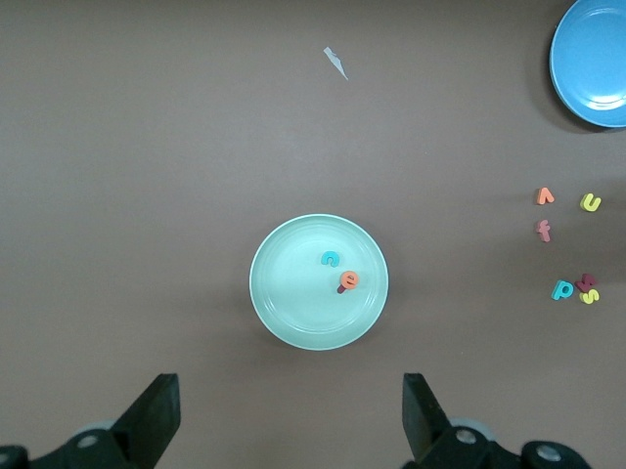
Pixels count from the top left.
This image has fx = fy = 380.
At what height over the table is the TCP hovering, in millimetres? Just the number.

398

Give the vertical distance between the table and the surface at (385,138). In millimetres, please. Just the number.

0

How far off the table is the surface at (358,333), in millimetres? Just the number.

24

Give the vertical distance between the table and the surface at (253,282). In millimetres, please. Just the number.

23

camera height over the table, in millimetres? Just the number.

557

